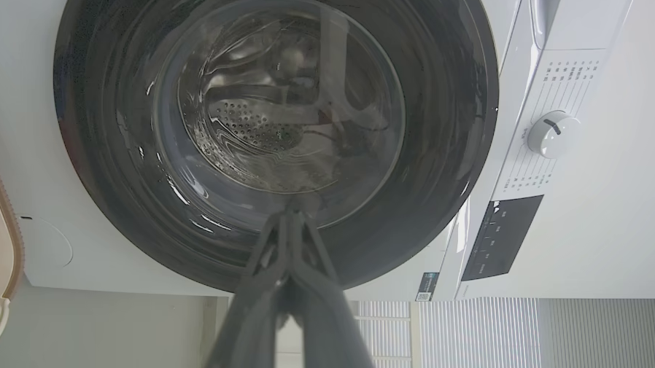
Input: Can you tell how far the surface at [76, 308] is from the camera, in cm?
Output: 74.2 cm
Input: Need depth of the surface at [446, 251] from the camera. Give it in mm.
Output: 561 mm
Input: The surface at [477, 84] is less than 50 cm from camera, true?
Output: yes
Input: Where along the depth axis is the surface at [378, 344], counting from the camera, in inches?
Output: 78.2 in
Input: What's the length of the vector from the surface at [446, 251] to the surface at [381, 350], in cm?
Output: 165.0 cm
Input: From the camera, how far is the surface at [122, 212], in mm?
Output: 438 mm
